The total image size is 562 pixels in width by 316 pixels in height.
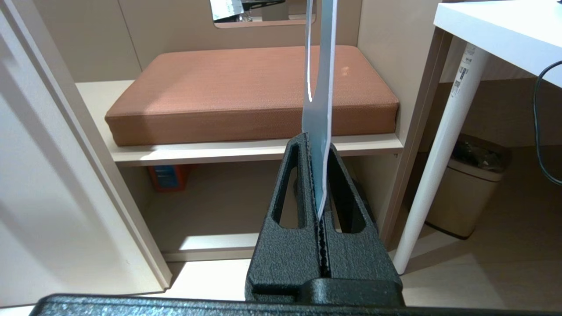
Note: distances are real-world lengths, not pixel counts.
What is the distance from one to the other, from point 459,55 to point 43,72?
71.6 centimetres

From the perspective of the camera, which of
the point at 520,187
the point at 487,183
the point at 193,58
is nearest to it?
the point at 487,183

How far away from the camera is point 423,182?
0.629m

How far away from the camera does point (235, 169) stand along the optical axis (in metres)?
1.145

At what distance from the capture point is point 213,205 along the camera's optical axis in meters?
1.007

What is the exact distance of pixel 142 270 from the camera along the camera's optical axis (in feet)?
2.462

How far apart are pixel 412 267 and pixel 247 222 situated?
1.777 ft

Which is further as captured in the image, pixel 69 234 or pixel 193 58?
pixel 193 58

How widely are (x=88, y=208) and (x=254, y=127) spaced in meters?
0.405

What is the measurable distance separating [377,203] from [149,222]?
29.68 inches

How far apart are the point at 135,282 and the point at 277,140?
0.567 metres

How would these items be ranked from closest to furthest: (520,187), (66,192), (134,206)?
(66,192), (134,206), (520,187)

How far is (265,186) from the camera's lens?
1067 mm

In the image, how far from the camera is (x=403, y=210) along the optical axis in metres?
1.011

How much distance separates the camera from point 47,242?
0.660m

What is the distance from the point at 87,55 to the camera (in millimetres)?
978

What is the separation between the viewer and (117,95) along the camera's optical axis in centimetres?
92.5

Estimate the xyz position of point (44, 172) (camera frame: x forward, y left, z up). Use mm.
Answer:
(544, 465, -25)

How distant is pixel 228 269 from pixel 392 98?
2.262 ft

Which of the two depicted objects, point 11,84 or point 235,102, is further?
point 235,102

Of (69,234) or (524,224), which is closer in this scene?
(69,234)

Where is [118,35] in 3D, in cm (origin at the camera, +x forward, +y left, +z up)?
(94.2, 55.4, 41.9)

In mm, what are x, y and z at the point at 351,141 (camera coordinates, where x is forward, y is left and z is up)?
(676, -166, 42)
